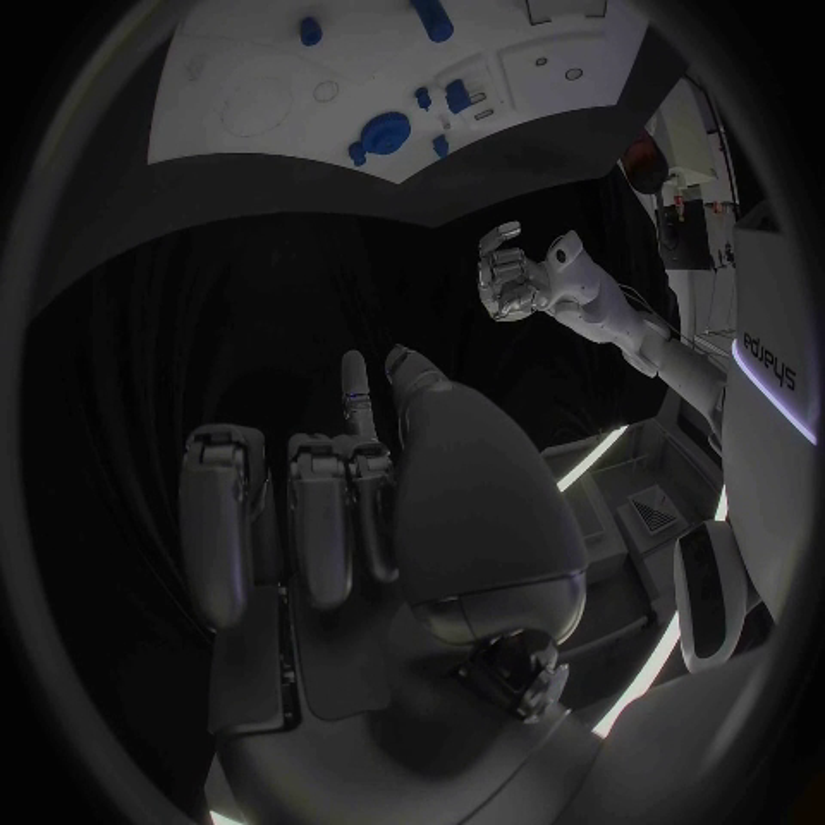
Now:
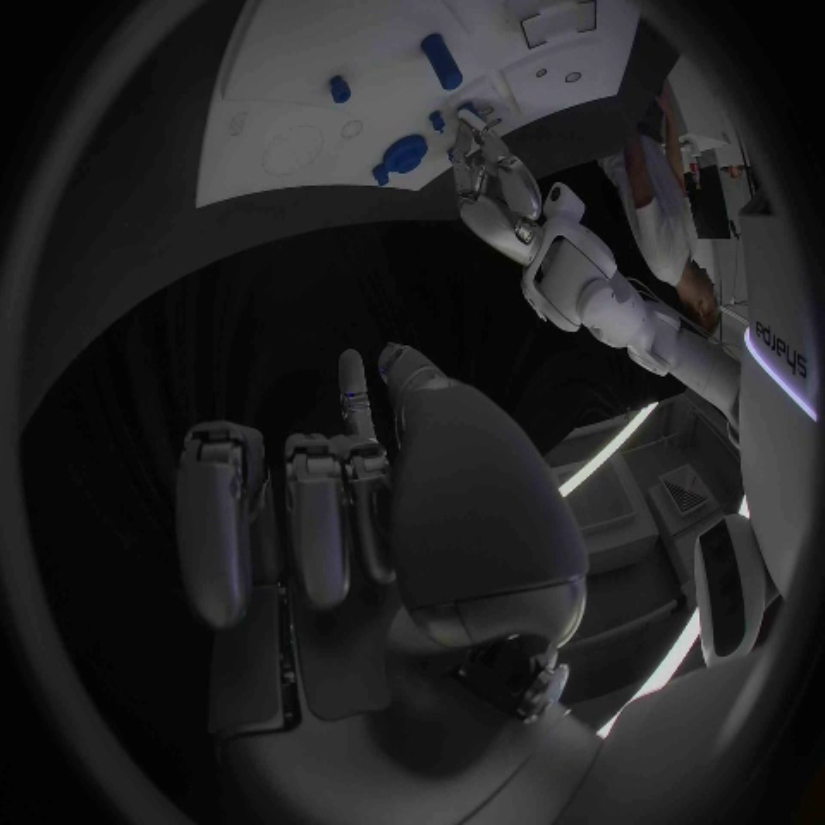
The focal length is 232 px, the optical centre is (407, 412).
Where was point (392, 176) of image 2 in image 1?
[370, 158]
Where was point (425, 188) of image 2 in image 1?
[407, 181]
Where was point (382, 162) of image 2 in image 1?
[359, 140]
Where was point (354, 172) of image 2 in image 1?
[328, 147]
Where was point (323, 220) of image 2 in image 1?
[294, 202]
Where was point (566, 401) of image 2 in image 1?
[539, 419]
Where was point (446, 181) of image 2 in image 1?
[430, 176]
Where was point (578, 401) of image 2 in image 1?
[551, 420]
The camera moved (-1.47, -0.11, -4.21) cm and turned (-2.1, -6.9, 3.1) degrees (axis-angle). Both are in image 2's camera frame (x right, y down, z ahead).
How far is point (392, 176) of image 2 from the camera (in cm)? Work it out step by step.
Match in image 1: (370, 158)
Lens distortion: too large to triangulate
Depth ≈ 30.0 cm
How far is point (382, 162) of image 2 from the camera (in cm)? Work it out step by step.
Match in image 1: (359, 140)
Lens distortion: too large to triangulate
Depth ≈ 24.9 cm
